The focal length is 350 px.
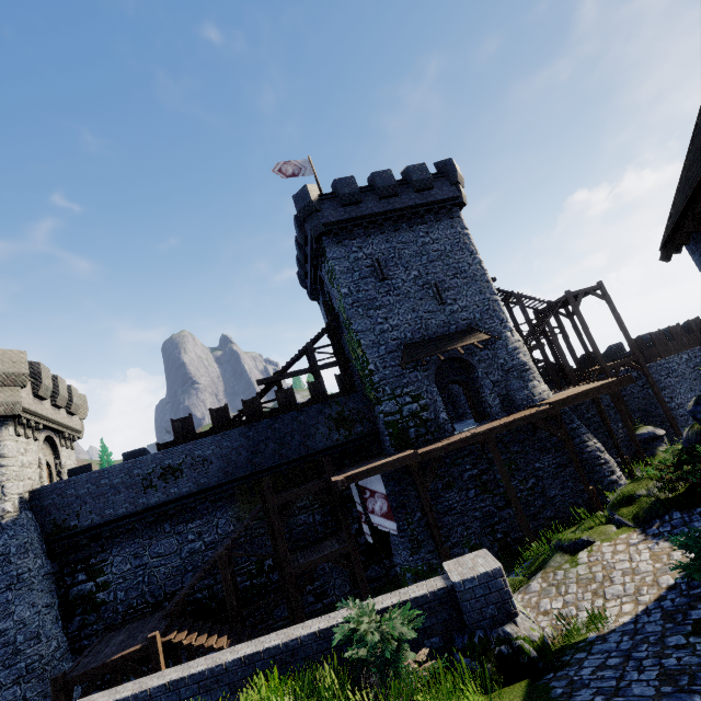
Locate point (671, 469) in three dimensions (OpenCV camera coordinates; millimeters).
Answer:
(9645, 3565, 10516)

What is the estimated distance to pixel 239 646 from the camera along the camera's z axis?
7121 mm

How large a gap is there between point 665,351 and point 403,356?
2236 centimetres

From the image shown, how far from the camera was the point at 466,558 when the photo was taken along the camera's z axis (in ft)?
24.6

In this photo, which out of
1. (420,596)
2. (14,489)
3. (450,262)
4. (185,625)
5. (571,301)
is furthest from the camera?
(571,301)

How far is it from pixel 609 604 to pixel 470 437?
8.94 m

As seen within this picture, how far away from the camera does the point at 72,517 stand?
56.0 feet

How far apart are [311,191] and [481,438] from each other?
1746 centimetres

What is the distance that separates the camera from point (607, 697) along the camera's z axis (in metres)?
4.33

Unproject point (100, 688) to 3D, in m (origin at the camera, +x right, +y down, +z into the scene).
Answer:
(-11.33, 15.30, 15.87)

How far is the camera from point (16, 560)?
1485cm

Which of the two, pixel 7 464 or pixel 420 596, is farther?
pixel 7 464

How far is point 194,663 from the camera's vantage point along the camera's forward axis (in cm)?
706

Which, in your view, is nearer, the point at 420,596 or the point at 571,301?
the point at 420,596

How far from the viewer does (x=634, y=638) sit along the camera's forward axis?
20.5ft

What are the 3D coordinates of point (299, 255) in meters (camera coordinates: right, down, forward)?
(-3.95, -7.35, 27.20)

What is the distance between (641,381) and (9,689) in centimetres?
3828

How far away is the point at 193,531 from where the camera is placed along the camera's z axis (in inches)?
722

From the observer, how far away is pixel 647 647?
5680mm

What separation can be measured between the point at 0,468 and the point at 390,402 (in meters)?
18.6

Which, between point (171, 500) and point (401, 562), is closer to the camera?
point (401, 562)

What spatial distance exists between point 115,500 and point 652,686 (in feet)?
68.0

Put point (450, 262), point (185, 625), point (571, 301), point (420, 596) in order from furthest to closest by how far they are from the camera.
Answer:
point (571, 301) > point (450, 262) > point (185, 625) > point (420, 596)
